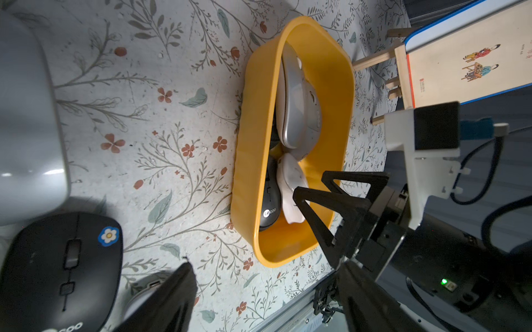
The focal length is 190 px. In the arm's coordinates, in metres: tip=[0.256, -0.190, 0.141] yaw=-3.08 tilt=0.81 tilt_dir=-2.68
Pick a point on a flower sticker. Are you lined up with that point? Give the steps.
Flower sticker: at (109, 235)
Where the gripper would land if lowered straight down: (177, 203)
Gap right in the image ~ -0.053 m
Gap up in the image ~ -0.005 m
Image right, in the arm's axes = (cos(yaw), sin(yaw)) = (cos(-3.08), sin(-3.08)) = (-0.998, -0.062)
Image up, in the arm's axes = (-sin(yaw), cos(yaw)) = (0.062, -0.998)
Move = gap right * image right + gap up * image up = -0.053 * (-0.998, -0.062) + (-0.005) * (0.062, -0.998) = (0.053, 0.008) m
Target = tip + move = (0.256, -0.190) + (0.053, 0.008) = (0.309, -0.182) m
Length of the move = sqrt(0.053**2 + 0.008**2) = 0.054 m
Lined up (within 0.02 m)? 0.054 >= 0.02, so no
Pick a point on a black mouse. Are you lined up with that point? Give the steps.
Black mouse: at (59, 277)
Where the gripper would land if lowered straight down: (177, 203)
Gap right in the image ~ -0.080 m
Gap up in the image ~ -0.018 m
Image right, in the arm's axes = (cos(yaw), sin(yaw)) = (cos(-3.08), sin(-3.08)) = (-0.998, -0.062)
Image up, in the arm's axes = (-sin(yaw), cos(yaw)) = (0.062, -0.998)
Move = gap right * image right + gap up * image up = -0.080 * (-0.998, -0.062) + (-0.018) * (0.062, -0.998) = (0.079, 0.023) m
Target = tip + move = (0.256, -0.190) + (0.079, 0.023) = (0.335, -0.167) m
Length of the move = sqrt(0.079**2 + 0.023**2) = 0.082 m
Lined up (within 0.02 m)? 0.082 >= 0.02, so no
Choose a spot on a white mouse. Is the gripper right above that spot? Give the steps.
White mouse: at (291, 176)
Where the gripper would land if lowered straight down: (177, 203)
Gap right in the image ~ 0.123 m
Gap up in the image ~ 0.011 m
Image right, in the arm's axes = (cos(yaw), sin(yaw)) = (cos(-3.08), sin(-3.08)) = (-0.998, -0.062)
Image up, in the arm's axes = (-sin(yaw), cos(yaw)) = (0.062, -0.998)
Move = gap right * image right + gap up * image up = 0.123 * (-0.998, -0.062) + 0.011 * (0.062, -0.998) = (-0.122, -0.019) m
Target = tip + move = (0.256, -0.190) + (-0.122, -0.019) = (0.134, -0.209) m
Length of the move = sqrt((-0.122)**2 + (-0.019)**2) = 0.123 m
Lined up (within 0.02 m)? 0.123 >= 0.02, so no
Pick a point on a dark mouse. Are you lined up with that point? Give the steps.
Dark mouse: at (270, 211)
Where the gripper would land if lowered straight down: (177, 203)
Gap right in the image ~ 0.093 m
Gap up in the image ~ -0.025 m
Image right, in the arm's axes = (cos(yaw), sin(yaw)) = (cos(-3.08), sin(-3.08)) = (-0.998, -0.062)
Image up, in the arm's axes = (-sin(yaw), cos(yaw)) = (0.062, -0.998)
Move = gap right * image right + gap up * image up = 0.093 * (-0.998, -0.062) + (-0.025) * (0.062, -0.998) = (-0.094, 0.019) m
Target = tip + move = (0.256, -0.190) + (-0.094, 0.019) = (0.162, -0.171) m
Length of the move = sqrt((-0.094)**2 + 0.019**2) = 0.096 m
Lined up (within 0.02 m)? 0.096 >= 0.02, so no
